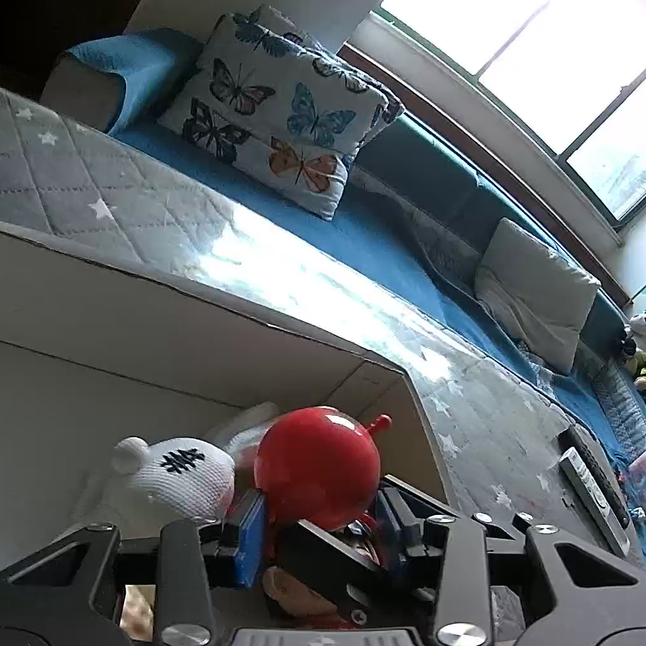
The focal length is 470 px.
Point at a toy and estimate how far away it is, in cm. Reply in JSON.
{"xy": [319, 460], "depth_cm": 14.9}
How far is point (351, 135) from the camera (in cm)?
136.1
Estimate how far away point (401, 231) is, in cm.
171.6
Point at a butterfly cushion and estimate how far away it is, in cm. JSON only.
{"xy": [276, 109], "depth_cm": 126.0}
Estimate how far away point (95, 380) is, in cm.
22.7
